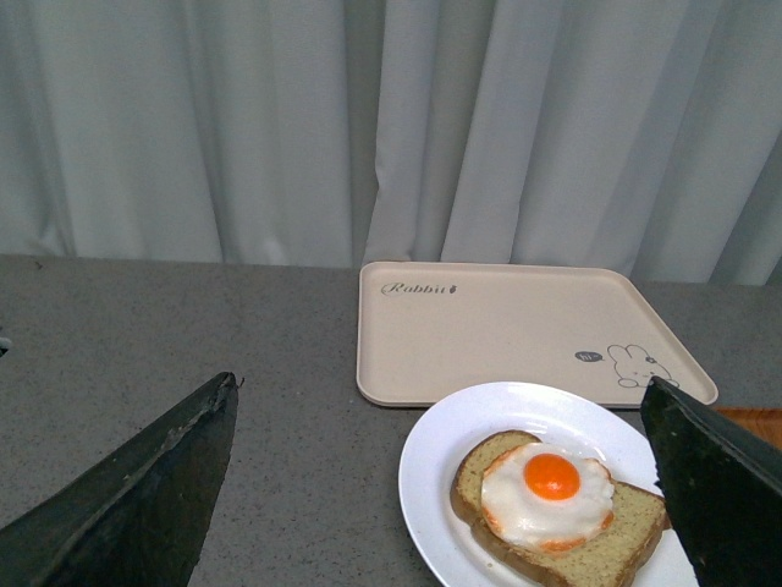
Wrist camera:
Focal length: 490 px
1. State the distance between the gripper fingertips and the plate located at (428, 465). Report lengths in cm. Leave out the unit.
30.7
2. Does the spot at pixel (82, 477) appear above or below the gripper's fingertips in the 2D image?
below
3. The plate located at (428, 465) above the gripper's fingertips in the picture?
no
